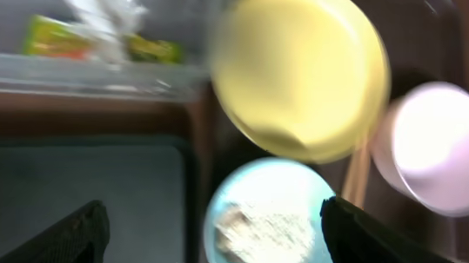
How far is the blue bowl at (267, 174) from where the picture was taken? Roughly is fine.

approx. 26 cm

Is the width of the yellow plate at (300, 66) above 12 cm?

yes

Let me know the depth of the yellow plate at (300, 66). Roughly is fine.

approx. 30 cm

